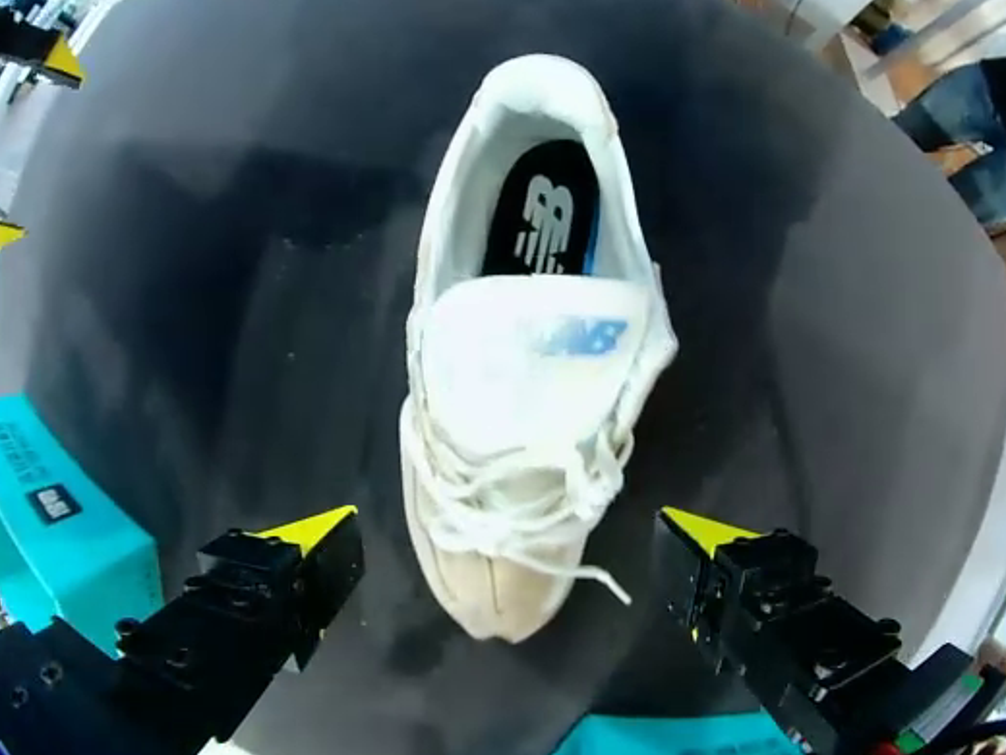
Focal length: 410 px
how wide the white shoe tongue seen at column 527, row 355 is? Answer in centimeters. 6.9 cm
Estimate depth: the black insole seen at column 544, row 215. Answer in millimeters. 193 mm
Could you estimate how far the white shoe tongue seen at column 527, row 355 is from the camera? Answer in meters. 0.129 m
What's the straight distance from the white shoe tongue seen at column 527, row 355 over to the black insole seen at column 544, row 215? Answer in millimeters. 95 mm
